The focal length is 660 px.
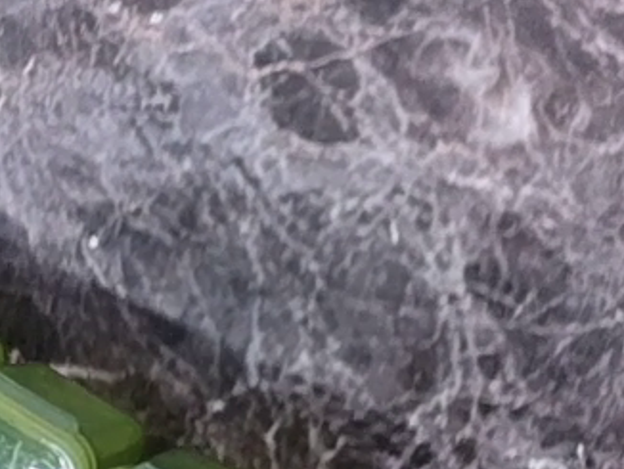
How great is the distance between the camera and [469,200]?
0.090 m

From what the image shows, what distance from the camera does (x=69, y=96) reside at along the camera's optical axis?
0.105 m

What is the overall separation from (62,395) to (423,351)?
0.173ft

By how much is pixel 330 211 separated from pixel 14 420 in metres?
0.052

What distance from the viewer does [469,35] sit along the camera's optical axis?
9.1cm

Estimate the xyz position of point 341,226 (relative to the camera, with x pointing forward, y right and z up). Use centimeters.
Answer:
(9.3, 0.4, 0.1)

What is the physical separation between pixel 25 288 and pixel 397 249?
0.062m

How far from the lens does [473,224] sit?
8.9cm

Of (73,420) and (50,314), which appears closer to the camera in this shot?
(73,420)

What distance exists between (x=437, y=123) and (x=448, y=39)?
0.013m

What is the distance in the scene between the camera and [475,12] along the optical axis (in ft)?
0.299

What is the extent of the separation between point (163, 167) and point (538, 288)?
0.058m

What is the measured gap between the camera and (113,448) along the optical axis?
0.269ft

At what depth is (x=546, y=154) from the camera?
88mm

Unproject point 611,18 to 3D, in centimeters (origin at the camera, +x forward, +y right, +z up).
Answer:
(8.7, 4.4, 3.3)

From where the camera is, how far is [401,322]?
3.57 inches

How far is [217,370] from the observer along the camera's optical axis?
0.096 meters

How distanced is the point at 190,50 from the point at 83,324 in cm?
4.7

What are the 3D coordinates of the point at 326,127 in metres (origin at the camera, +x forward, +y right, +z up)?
(0.095, 0.002, 0.016)
